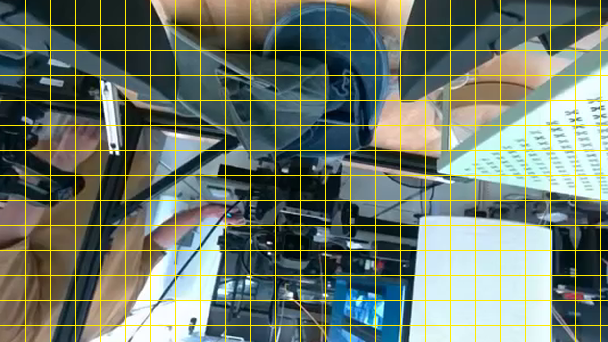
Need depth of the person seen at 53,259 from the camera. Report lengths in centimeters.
87.4

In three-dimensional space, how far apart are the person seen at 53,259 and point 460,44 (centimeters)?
102.9

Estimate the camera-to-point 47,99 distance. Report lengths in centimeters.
79.8

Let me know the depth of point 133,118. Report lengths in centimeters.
79.0

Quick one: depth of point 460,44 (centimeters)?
6.8

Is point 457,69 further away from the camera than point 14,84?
Nope

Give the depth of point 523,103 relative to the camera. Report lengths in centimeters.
20.7

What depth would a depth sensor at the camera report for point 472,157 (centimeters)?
28.7

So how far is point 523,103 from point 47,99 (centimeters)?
90.0

